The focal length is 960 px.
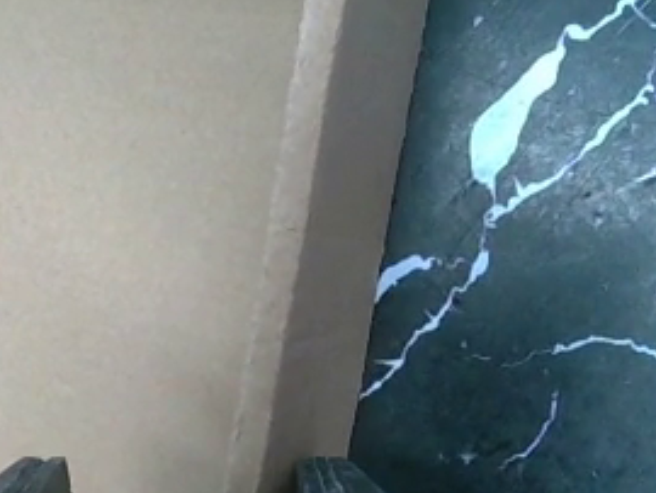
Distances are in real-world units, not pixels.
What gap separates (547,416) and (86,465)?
9.4cm

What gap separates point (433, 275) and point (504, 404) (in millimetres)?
27

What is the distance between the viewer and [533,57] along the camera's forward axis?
0.18 meters

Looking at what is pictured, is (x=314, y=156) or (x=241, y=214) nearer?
(x=314, y=156)

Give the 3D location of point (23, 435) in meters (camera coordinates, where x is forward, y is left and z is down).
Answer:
(0.199, 0.066, 0.041)

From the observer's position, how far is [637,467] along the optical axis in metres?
0.17

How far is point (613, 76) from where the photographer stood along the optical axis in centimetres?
17.5

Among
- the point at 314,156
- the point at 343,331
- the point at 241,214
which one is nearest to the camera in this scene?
the point at 314,156

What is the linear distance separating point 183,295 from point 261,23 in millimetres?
55

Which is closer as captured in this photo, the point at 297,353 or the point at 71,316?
the point at 297,353

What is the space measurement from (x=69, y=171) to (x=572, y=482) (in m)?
0.12

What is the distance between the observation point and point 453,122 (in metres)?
0.18

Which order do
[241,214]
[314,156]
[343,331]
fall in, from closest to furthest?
[314,156]
[343,331]
[241,214]

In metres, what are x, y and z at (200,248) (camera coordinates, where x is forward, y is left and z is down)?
(0.190, 0.026, 0.001)

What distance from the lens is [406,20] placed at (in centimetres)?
16.4

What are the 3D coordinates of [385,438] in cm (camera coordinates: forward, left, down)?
(18.2, -1.1, 3.7)

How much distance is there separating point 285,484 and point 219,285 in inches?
2.35

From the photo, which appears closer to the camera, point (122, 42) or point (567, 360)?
point (567, 360)

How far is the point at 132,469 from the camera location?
0.19 meters

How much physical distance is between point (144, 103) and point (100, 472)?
0.08 m

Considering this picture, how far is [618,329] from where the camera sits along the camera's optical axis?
173 millimetres

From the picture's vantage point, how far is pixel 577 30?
17.7cm

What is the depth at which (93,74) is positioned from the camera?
0.20 m
